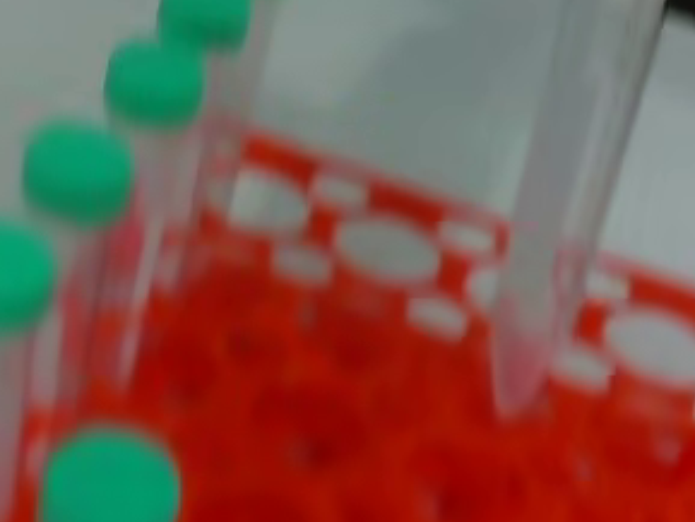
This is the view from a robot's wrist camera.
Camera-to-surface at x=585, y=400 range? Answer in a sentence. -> The camera is 13.9 inches from the surface at x=585, y=400.
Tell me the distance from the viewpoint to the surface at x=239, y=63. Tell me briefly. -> Roughly 14.3 inches from the viewpoint.
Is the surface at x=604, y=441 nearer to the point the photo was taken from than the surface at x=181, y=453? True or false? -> false
